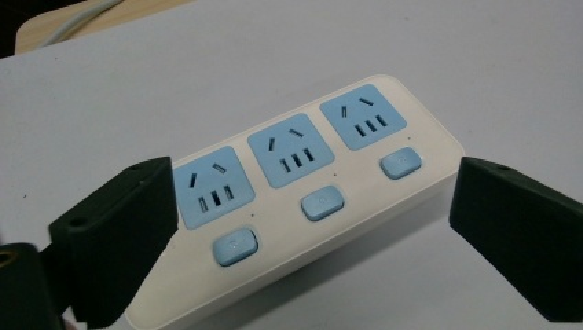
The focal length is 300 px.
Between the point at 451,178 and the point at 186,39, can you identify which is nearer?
the point at 451,178

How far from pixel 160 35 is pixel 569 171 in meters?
0.298

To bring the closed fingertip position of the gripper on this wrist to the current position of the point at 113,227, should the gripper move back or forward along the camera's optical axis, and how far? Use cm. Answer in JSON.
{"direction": "back", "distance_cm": 4.5}

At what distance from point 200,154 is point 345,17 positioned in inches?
6.77

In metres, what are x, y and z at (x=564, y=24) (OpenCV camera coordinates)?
(0.200, -0.104, 0.218)

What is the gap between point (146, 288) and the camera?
120 mm

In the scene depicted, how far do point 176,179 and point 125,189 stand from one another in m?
0.070

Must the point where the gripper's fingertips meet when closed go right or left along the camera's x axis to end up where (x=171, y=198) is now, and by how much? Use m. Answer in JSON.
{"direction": "left", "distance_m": 0.046}

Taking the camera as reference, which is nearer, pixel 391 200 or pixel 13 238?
pixel 391 200

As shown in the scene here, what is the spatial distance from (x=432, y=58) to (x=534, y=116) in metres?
0.073

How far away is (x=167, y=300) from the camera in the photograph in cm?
11.7

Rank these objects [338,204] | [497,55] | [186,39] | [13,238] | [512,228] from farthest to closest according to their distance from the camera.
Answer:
[186,39], [497,55], [13,238], [338,204], [512,228]

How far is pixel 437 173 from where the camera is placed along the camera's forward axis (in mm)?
135

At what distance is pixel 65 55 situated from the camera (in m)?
0.243

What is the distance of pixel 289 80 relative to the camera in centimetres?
21.1

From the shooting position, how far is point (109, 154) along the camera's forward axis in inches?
7.50

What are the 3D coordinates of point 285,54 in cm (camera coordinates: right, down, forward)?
(-0.5, -8.4, 22.5)

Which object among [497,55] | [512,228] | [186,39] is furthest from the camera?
[186,39]

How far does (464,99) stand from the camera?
19.1 cm

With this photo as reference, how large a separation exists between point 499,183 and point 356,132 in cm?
7.8

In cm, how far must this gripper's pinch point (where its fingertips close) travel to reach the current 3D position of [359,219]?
3.3

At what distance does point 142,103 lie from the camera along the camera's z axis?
8.29 inches

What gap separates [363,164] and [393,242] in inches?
1.75

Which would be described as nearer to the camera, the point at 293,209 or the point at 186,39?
the point at 293,209

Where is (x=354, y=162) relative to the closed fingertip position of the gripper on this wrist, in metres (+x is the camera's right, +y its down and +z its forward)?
(0.019, -0.003, 0.029)

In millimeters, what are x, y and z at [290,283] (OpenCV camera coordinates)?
(0, 57, 144)

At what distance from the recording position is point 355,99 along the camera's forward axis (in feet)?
0.523
